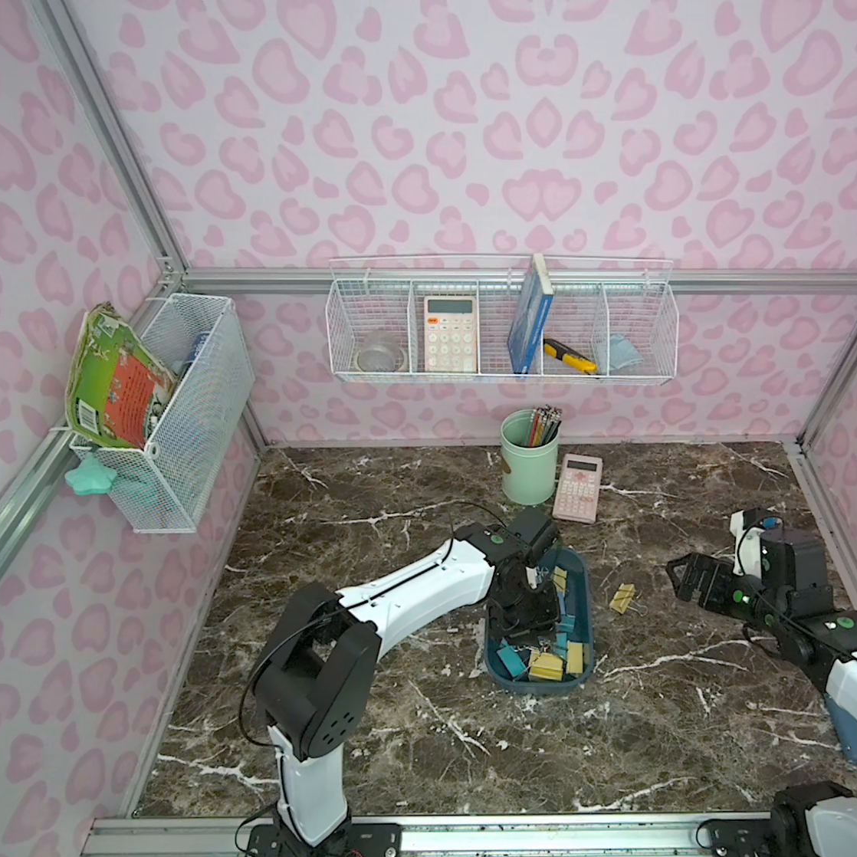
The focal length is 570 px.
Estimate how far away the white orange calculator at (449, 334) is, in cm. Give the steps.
Opposite edges: (449, 295), (449, 373)
Actual size ≈ 12.8 cm
Size in pixels = 373 - 295 = 78 px
Distance = focal length × actual size / size in pixels = 570 × 12.8 / 78 = 93.5 cm
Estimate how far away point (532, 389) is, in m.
1.18
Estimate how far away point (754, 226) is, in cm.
92.5
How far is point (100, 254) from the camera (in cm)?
79.9
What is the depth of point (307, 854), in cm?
62.4
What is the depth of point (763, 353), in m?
1.11
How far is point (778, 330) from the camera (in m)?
1.07
